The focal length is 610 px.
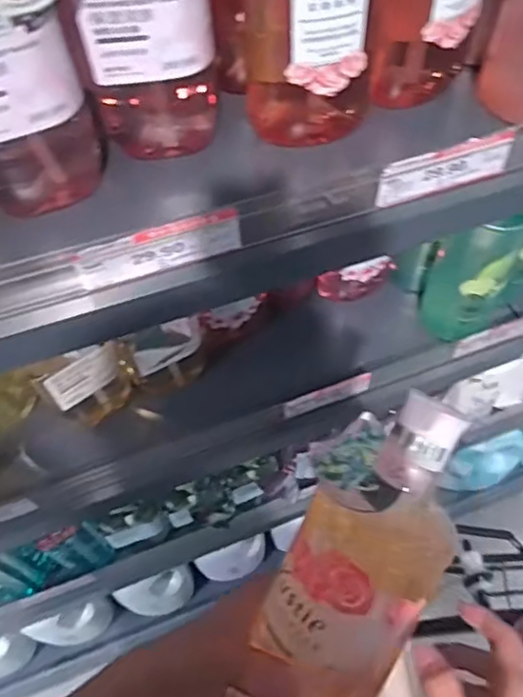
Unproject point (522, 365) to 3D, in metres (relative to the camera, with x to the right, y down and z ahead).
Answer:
(0.392, 0.024, 0.896)

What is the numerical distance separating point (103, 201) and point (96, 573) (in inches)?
25.91

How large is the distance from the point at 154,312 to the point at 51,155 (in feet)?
0.416

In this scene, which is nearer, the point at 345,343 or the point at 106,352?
the point at 106,352

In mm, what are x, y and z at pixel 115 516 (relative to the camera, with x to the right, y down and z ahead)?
(-189, 217, 835)

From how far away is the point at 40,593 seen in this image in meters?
0.915

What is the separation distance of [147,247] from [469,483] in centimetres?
100.9

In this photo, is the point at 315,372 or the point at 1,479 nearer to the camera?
the point at 1,479

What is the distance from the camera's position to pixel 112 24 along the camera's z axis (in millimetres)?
345

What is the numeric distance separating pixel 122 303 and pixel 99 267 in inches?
1.37

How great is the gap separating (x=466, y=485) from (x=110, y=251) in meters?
1.023

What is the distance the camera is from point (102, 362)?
1.991ft

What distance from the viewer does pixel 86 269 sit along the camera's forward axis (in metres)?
0.372

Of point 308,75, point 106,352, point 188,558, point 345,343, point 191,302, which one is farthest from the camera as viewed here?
point 188,558

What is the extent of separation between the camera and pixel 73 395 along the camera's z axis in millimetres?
615

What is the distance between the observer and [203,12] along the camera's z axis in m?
0.359

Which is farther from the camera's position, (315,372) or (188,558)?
(188,558)

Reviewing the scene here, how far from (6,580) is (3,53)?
772 millimetres

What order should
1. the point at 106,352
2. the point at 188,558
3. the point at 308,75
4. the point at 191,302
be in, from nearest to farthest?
the point at 308,75
the point at 191,302
the point at 106,352
the point at 188,558

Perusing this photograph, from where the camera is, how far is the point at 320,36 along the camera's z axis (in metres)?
0.365

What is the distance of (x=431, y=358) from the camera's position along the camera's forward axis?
0.690m

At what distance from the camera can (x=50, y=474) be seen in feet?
2.234

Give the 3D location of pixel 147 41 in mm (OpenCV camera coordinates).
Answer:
(-69, -187, 360)
